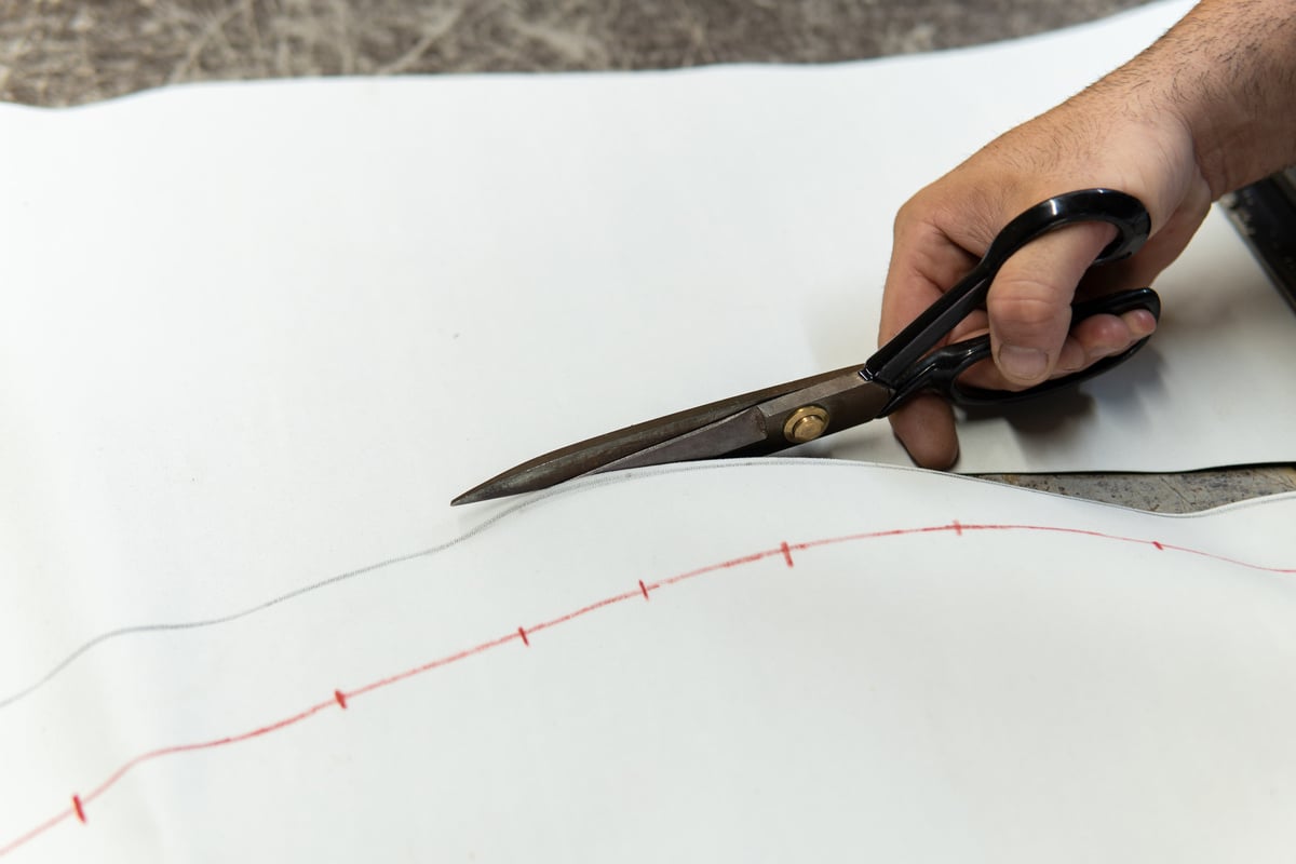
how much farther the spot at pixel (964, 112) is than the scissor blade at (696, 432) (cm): 13.2
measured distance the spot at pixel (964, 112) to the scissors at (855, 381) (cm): 18.4
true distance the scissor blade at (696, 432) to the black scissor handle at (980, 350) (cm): 10.1
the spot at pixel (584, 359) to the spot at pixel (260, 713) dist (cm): 16.3
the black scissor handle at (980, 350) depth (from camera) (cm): 37.4
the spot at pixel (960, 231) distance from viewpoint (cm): 38.6
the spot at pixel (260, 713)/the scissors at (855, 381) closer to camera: spot at pixel (260, 713)
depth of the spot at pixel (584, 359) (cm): 40.8
